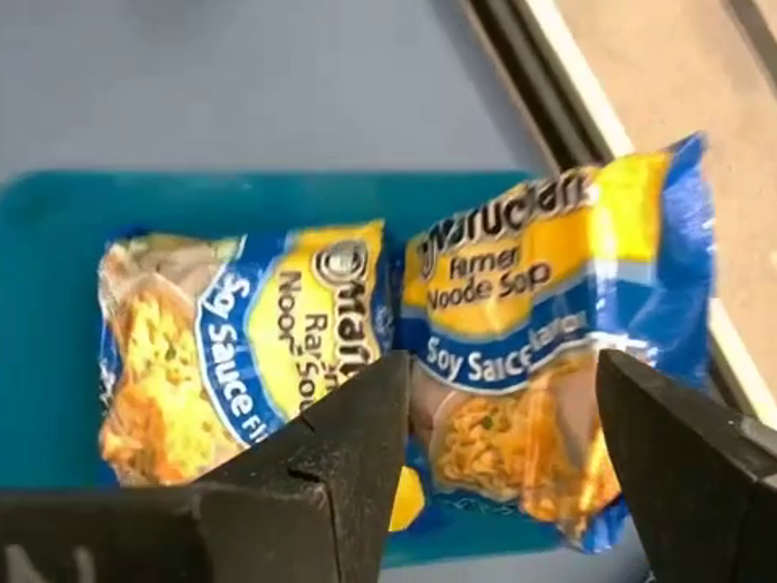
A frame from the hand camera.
Check whether the end effector's approach axis comes within 30 mm of the blue-and-yellow noodle packet at pixel (564, 272).
A: Yes B: No
A
In the gripper's frame, where vertically is the blue bin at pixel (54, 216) compared with the gripper's line of pointing? No need to be exact.
Up 18 mm.
If I wanted my jaws lined up with the blue bin, how far would I slide sideways?
A: right 144 mm B: left 144 mm
B
Tell me how much farther the gripper must advance to line up with the blue bin.
A: 33 mm B: 71 mm
B
How far should the end effector advance along its axis to be level with the blue-and-yellow noodle packet at pixel (564, 272)?
A: 22 mm B: 40 mm C: 12 mm
B
